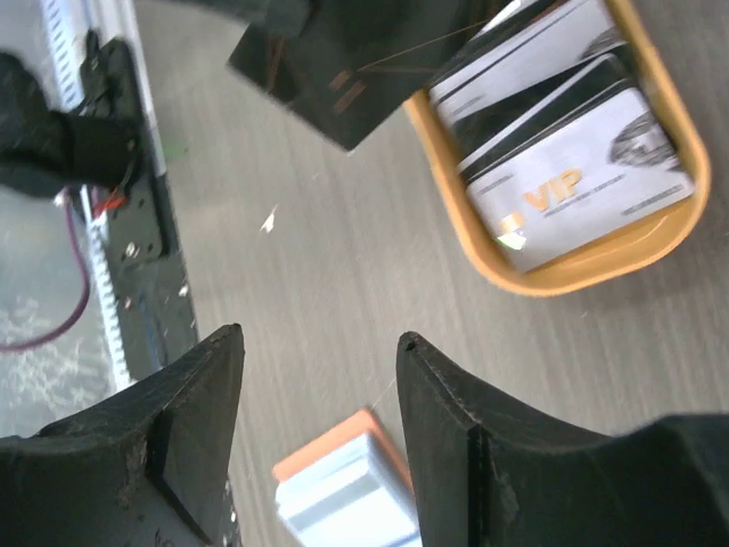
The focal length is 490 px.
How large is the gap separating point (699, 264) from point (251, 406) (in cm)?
30.6

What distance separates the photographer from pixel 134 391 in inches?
3.64

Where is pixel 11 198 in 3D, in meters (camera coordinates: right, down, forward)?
(-0.406, -0.086, 0.535)

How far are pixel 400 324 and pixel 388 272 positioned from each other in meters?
0.03

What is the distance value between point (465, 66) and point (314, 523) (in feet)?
1.00

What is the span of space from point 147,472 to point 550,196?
0.23 metres

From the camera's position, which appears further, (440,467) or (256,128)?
(256,128)

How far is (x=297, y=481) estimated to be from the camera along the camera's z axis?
34.7cm

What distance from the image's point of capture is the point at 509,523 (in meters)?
0.06

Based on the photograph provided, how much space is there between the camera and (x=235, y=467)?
15.71 inches

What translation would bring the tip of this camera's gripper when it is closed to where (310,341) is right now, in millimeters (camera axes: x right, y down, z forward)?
(-25, 29, 204)

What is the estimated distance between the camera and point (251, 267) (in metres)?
0.37

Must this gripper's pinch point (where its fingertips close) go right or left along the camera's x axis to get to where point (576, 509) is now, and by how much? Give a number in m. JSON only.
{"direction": "right", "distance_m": 0.036}

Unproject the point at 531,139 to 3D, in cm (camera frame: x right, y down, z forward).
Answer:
(8.3, -6.7, 25.4)

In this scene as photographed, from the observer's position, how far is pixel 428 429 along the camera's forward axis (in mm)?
103

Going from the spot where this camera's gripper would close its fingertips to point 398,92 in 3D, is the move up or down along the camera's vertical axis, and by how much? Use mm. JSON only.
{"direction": "up", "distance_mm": 78}

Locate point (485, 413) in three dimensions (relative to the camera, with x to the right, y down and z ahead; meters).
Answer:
(0.020, 0.024, 0.084)

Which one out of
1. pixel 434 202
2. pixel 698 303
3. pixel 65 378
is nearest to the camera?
pixel 698 303

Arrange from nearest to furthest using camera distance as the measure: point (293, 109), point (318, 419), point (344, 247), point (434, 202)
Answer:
point (293, 109)
point (434, 202)
point (344, 247)
point (318, 419)

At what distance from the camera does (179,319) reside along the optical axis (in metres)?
0.42

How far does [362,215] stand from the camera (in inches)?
12.78

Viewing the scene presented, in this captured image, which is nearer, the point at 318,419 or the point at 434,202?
the point at 434,202

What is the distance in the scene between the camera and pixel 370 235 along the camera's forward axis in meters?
0.32

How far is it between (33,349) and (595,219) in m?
0.58

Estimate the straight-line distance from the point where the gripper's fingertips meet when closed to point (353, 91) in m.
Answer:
0.08

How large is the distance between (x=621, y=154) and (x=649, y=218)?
3.3 centimetres

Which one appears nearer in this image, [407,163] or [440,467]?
[440,467]
